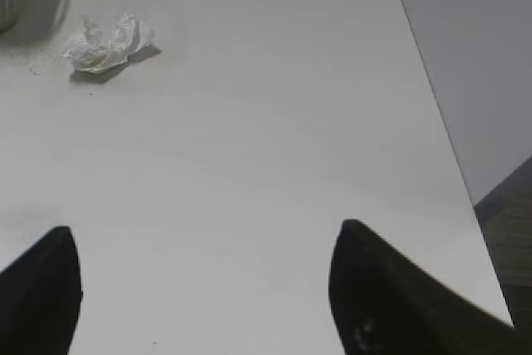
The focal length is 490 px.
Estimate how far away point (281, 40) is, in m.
0.555
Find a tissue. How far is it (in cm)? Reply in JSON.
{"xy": [92, 54], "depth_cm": 45.0}
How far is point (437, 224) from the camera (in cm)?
43.7
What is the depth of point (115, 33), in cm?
49.0
